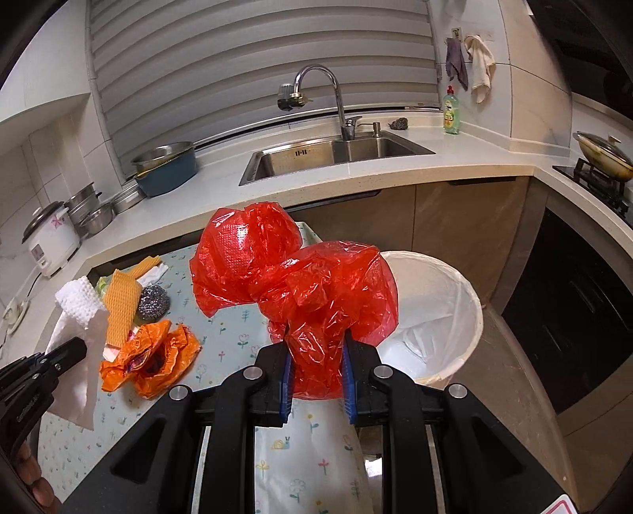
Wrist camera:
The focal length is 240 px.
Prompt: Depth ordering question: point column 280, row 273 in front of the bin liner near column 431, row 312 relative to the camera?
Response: Yes

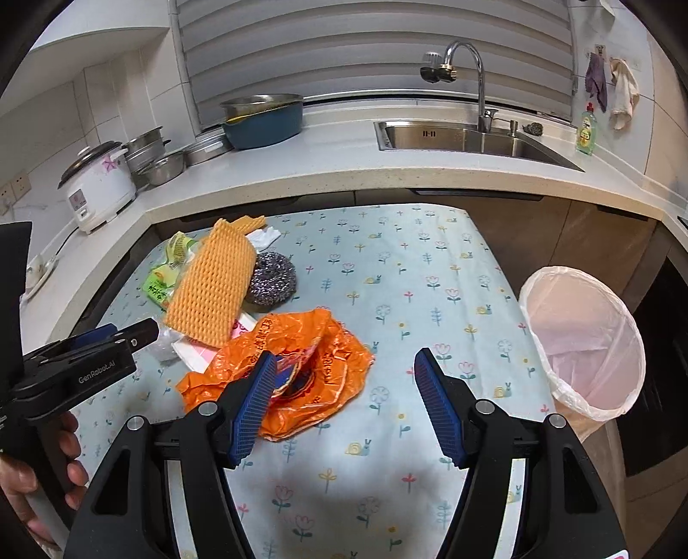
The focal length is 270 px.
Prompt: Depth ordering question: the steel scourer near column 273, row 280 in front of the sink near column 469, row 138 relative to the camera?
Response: Yes

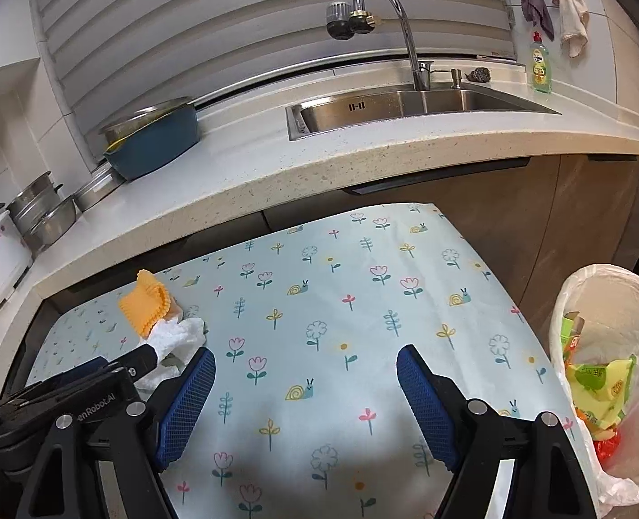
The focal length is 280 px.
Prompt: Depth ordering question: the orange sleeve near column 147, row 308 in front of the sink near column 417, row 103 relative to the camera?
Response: Yes

